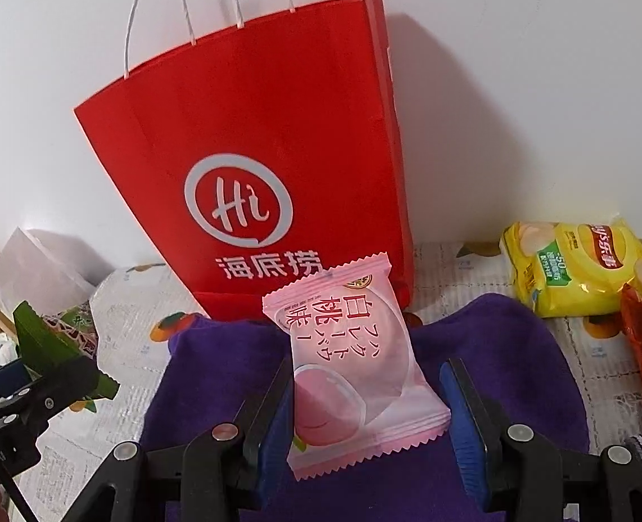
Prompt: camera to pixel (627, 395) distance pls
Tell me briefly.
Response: Around 18.9 cm.

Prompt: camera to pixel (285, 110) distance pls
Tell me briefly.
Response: Around 18.7 cm.

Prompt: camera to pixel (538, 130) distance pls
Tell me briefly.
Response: Around 26.8 cm.

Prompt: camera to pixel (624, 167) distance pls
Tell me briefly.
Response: Around 26.1 cm.

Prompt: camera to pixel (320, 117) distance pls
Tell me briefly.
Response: Around 18.8 cm.

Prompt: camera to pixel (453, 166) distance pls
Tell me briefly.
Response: Around 31.8 cm.

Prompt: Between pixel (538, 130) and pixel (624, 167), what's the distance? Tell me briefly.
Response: About 12.5 cm, straight-line.

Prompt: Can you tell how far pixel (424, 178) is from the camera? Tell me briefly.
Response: Approximately 33.5 cm.

